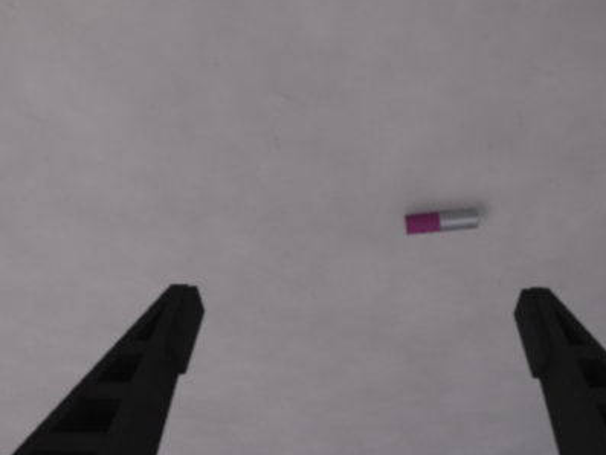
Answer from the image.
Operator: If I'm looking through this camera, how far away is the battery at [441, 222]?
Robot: Around 32.3 centimeters.
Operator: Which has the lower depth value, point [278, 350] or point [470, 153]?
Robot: Point [470, 153].
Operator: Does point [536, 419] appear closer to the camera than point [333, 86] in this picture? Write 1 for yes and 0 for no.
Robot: 0
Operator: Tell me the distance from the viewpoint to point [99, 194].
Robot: Around 34.7 centimeters.
